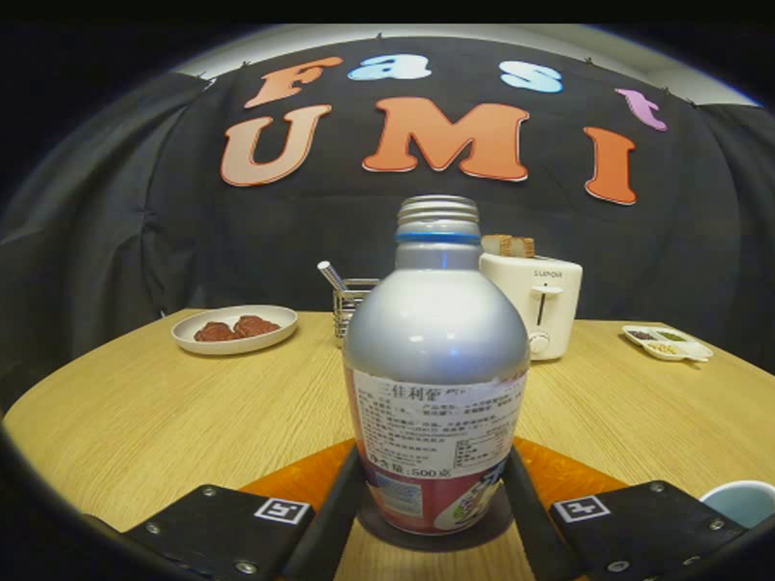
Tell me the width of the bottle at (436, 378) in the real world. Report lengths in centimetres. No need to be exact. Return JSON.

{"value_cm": 6}

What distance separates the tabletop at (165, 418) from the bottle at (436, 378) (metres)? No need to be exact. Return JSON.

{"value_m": 0.31}

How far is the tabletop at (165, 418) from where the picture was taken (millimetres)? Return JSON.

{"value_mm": 230}

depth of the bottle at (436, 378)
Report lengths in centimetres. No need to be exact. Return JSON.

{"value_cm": 9}

